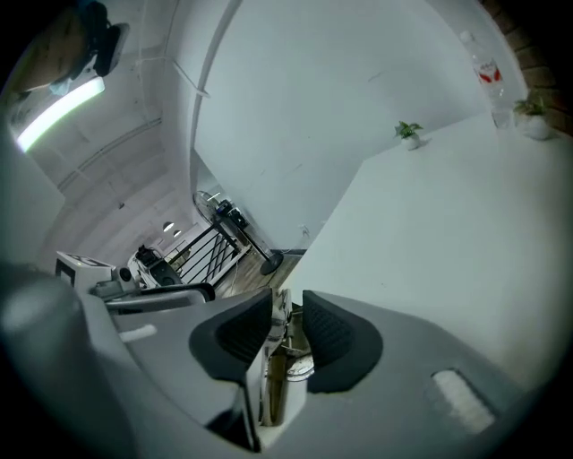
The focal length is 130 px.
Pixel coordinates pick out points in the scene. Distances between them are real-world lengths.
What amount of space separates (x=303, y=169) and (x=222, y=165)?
109.9 cm

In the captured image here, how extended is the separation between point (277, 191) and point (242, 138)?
0.561 m

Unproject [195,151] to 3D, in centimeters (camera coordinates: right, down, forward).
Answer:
(-139.3, -113.4, 167.4)

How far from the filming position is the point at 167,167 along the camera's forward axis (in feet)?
9.874

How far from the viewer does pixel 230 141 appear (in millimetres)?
1119

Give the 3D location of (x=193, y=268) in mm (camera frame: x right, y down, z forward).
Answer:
(-2034, 929, 2536)

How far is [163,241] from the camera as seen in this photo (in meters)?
4.395

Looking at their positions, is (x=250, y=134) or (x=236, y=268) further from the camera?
(x=236, y=268)

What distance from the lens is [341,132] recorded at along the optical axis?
603 millimetres

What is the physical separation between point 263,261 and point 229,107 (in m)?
2.034

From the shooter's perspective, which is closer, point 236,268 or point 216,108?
point 216,108

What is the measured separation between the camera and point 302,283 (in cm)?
19.0

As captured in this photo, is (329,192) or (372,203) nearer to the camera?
(372,203)

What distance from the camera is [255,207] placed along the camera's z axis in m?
1.610

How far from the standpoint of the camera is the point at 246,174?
1.306 meters

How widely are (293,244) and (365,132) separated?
132.7cm

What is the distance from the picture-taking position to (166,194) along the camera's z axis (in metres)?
3.696
